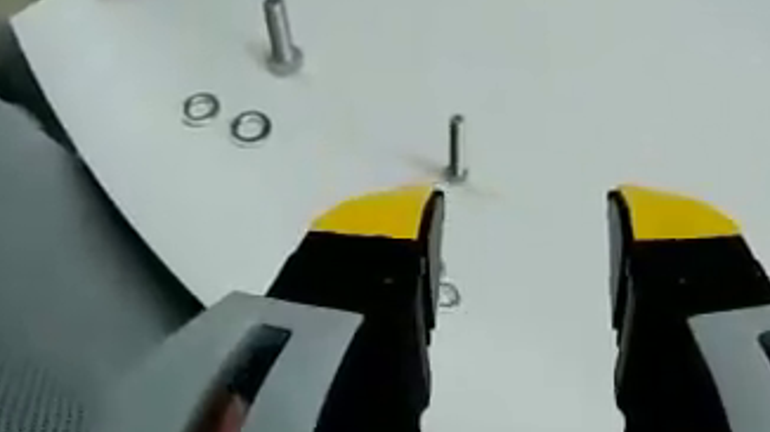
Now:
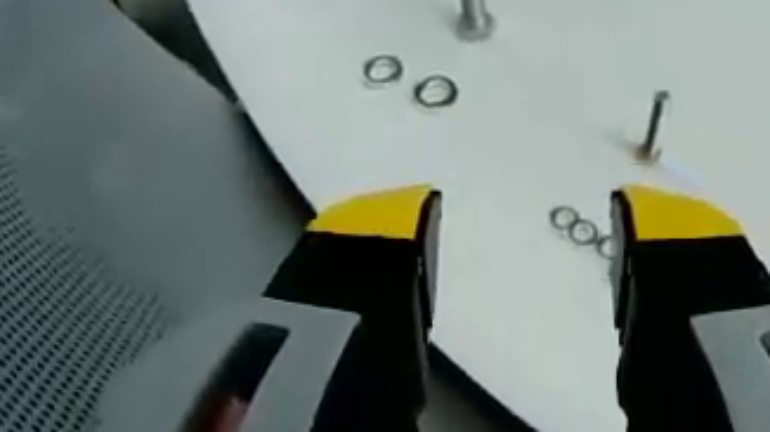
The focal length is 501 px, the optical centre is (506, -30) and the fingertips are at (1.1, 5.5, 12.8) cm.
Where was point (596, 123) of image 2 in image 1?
[403, 149]
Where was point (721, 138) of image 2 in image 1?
[528, 153]
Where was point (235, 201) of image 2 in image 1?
[80, 252]
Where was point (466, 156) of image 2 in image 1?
[283, 190]
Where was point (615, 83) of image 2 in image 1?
[420, 108]
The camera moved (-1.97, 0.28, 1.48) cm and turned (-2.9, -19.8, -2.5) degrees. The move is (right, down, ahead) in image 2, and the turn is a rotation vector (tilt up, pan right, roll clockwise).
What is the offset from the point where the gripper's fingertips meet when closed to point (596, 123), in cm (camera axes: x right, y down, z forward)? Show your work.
Match in image 1: (403, 149)
Lens distortion: too large to triangulate
Depth by eye ≈ 33.3 cm
Right of the camera ≈ 6.2 cm
Down from the camera ≈ 10.7 cm
Offset = (right, down, depth) − fingertips = (6.2, 10.7, 33.3) − (1.1, 5.5, 12.8) = (5.1, 5.2, 20.5) cm
Would the fingertips close on that exact spot? no
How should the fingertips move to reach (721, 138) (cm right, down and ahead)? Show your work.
Match in image 1: (528, 153)
Lens distortion: too large to triangulate
Depth by eye ≈ 31.0 cm
Right of the camera ≈ 14.8 cm
Down from the camera ≈ 11.6 cm
Offset = (right, down, depth) − fingertips = (14.8, 11.6, 31.0) − (1.1, 5.5, 12.8) = (13.7, 6.1, 18.2) cm
Would the fingertips close on that exact spot? no
